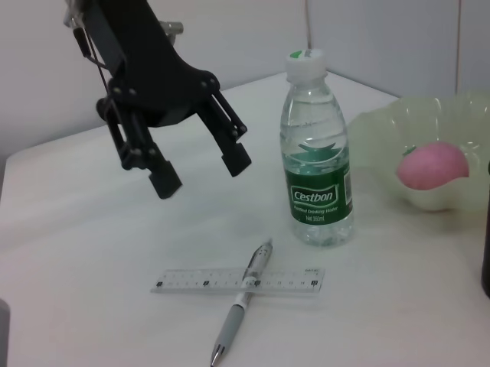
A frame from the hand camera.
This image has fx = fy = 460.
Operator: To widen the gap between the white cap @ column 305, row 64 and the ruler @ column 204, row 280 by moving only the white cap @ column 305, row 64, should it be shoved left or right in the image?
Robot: Right
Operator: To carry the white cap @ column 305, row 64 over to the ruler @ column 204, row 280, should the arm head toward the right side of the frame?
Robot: No
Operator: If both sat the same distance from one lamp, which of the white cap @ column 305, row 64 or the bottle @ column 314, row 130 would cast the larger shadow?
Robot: The bottle
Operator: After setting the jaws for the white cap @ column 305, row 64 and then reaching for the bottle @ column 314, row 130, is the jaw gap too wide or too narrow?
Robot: Too narrow
